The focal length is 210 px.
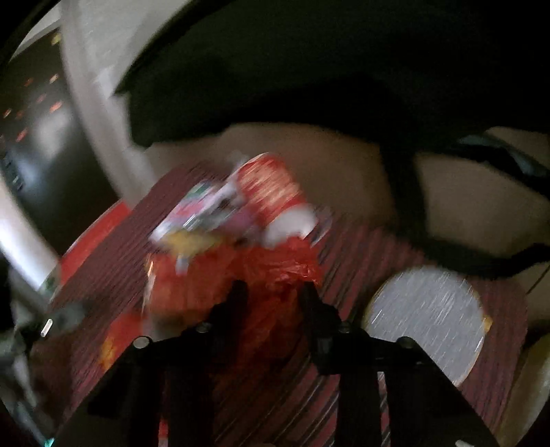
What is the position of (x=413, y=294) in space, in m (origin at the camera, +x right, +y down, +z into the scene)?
(0.109, 0.048, 0.135)

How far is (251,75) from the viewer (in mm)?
162

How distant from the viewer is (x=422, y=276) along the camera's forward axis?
14.1 cm

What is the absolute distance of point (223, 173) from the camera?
1.156 ft

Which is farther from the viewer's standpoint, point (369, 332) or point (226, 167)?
point (226, 167)

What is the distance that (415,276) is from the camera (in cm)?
14.3

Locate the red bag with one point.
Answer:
(275, 271)

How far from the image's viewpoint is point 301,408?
10.8 cm

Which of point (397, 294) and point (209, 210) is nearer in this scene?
point (397, 294)

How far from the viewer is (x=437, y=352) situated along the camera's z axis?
0.099 m

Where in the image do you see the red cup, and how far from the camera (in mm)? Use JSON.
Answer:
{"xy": [271, 187], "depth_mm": 201}

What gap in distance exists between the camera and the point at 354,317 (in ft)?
0.491

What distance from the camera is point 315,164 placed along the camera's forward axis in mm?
227

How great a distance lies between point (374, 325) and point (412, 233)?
0.102m

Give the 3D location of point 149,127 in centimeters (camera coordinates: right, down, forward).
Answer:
(-24.0, -20.2, 31.8)

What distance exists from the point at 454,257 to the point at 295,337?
168mm

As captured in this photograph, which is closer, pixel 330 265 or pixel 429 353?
pixel 429 353

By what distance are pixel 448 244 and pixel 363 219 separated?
10.1cm

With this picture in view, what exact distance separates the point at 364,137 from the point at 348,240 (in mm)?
103

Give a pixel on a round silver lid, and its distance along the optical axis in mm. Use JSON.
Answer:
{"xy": [429, 316], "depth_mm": 118}
